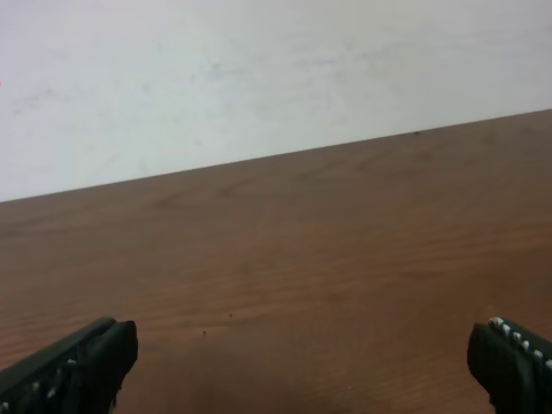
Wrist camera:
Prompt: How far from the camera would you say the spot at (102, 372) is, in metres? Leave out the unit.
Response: 0.088

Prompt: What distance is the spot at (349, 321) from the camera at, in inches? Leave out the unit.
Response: 12.1

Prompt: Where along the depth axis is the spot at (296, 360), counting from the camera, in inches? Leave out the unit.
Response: 11.1

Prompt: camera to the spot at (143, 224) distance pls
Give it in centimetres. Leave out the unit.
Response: 47.9

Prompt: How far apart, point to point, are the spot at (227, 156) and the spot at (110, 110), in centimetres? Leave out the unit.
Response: 17.7

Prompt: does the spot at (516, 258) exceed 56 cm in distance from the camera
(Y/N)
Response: N

